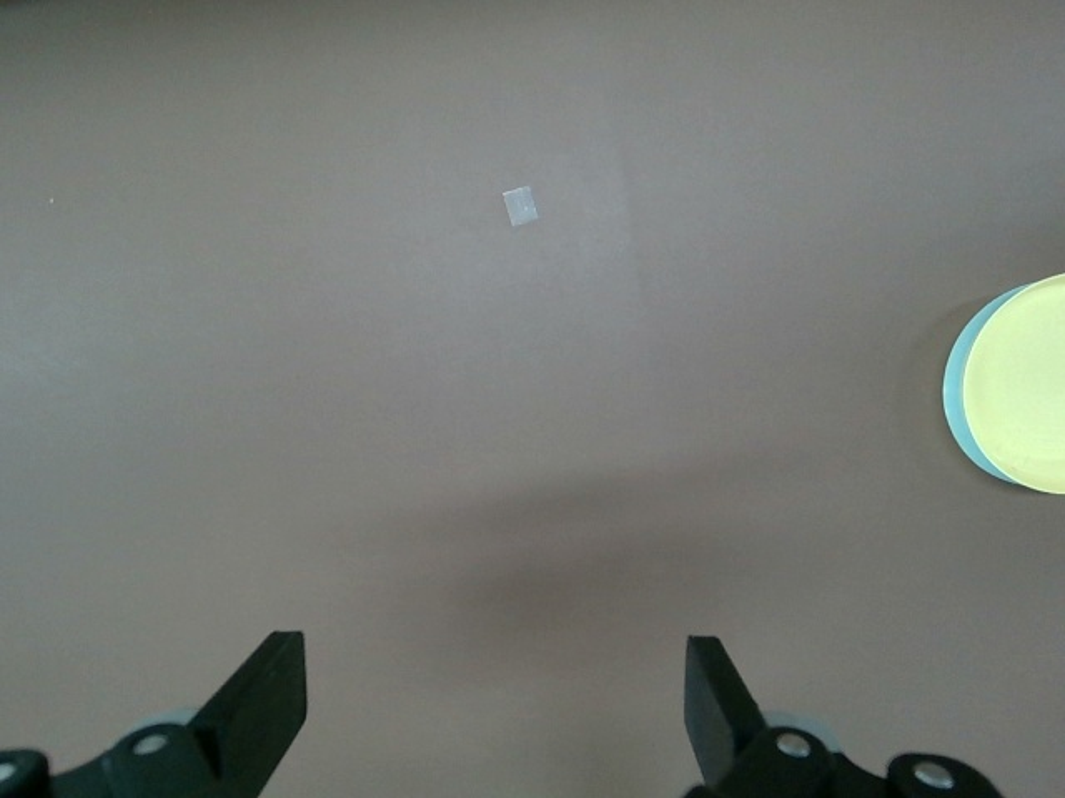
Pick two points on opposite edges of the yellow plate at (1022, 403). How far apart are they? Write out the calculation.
True size ≈ 15.8 cm
Opposite edges: (1014, 296), (1014, 479)
Size in pixels = 479 - 296 = 183 px
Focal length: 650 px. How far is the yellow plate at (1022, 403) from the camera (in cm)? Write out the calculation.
Distance = focal length · true size / size in pixels = 650 · 15.8 / 183 = 56.1 cm
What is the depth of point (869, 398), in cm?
56.6
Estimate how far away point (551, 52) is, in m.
0.538
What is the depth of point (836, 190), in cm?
54.5
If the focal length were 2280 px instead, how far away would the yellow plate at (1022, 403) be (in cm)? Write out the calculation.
Distance = focal length · true size / size in pixels = 2280 · 15.8 / 183 = 196.9 cm
